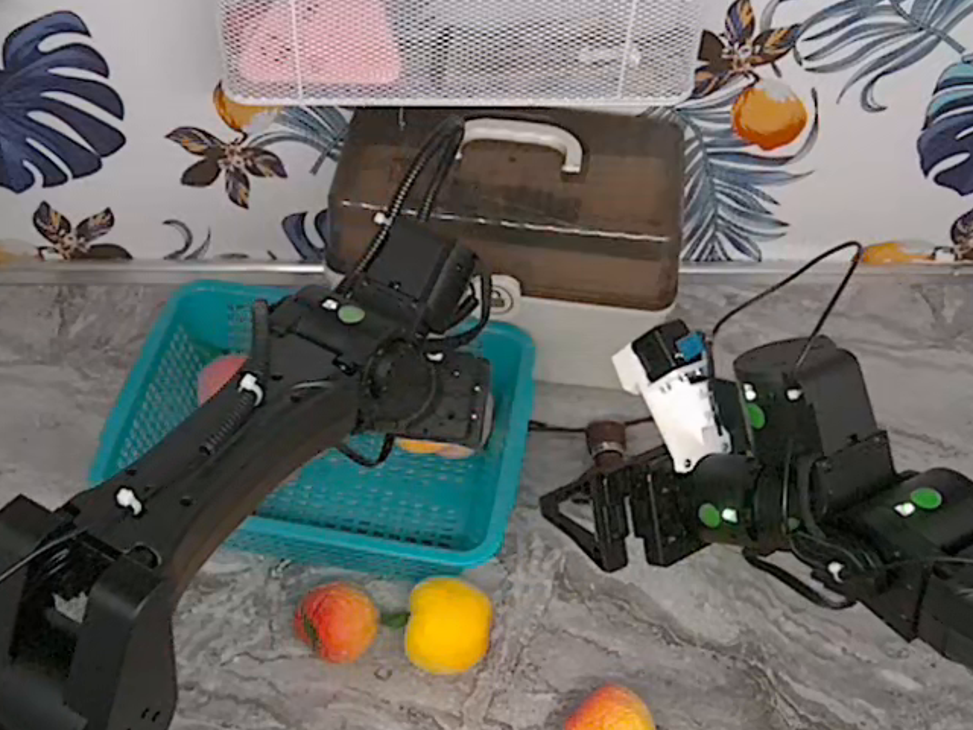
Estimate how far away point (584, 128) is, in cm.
104.7
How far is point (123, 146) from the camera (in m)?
1.163
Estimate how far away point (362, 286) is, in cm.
72.8
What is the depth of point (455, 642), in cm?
91.2
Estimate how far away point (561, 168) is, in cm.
102.7
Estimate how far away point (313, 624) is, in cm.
91.5
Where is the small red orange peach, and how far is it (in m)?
(336, 621), 0.911 m
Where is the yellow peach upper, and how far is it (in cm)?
(449, 625), 91.4 cm
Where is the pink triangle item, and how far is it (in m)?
(329, 28), 0.905 m
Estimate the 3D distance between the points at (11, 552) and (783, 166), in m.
0.921
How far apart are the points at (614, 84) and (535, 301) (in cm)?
21.1
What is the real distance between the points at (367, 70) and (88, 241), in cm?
48.6
